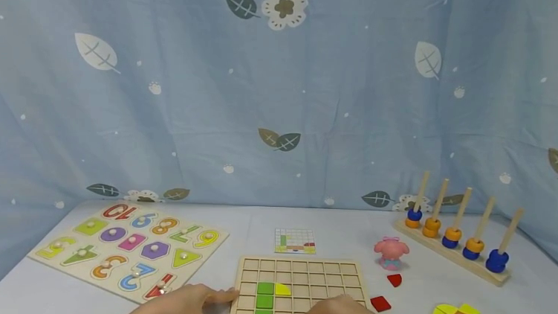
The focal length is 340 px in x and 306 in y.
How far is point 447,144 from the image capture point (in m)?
0.771

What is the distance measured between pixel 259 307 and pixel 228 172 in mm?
331

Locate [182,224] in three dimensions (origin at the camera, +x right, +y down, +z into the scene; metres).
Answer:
(-0.205, 0.158, 0.721)

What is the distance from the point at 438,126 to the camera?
2.365 feet

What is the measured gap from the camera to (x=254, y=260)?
62.7 centimetres

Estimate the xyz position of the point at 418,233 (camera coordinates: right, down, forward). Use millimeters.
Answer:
(291, 177, 722)

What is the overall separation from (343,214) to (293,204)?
0.120m

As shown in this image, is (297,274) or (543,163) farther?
(543,163)

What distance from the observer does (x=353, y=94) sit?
2.268ft

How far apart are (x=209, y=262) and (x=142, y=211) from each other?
235 millimetres

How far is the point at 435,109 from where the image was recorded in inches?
27.93

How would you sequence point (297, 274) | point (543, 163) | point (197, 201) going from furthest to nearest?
point (197, 201) → point (543, 163) → point (297, 274)

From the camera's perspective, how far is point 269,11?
61.3 cm

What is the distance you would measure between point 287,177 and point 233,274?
269mm

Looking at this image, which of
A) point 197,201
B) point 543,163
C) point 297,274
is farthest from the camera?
point 197,201

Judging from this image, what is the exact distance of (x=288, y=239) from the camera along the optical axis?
69.4cm

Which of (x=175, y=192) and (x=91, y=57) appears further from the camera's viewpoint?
(x=175, y=192)

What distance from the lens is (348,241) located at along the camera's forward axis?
2.296 ft

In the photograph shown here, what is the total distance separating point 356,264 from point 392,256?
6.8cm

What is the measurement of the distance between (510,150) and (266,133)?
504mm

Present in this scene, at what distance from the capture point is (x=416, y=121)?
2.341ft

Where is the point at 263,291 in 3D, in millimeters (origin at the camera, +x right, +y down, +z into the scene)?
(-26, 244, 559)
